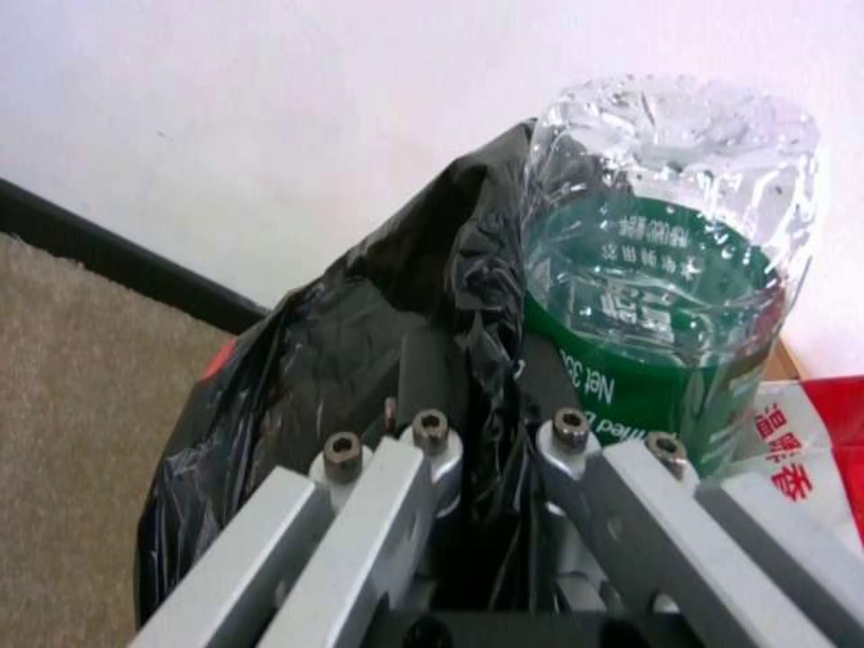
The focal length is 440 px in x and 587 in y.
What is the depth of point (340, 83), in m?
0.375
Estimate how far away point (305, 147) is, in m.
0.412
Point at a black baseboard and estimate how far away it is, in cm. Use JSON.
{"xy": [31, 219], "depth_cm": 43.7}
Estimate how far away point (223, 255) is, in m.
0.493
